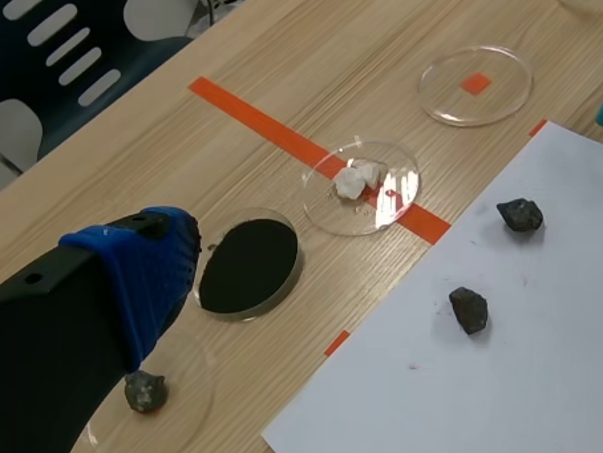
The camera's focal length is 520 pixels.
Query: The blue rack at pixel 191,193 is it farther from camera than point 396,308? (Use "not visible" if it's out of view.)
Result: not visible
Query: Give a pixel on the paper, and its distance along the optical axis in mm. (Use "not visible" if it's out of view.)
Result: 545,432, 262 millimeters
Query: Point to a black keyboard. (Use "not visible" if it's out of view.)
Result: not visible
Query: What's the depth to point 311,320 (mm)? Just the number.
Result: 346
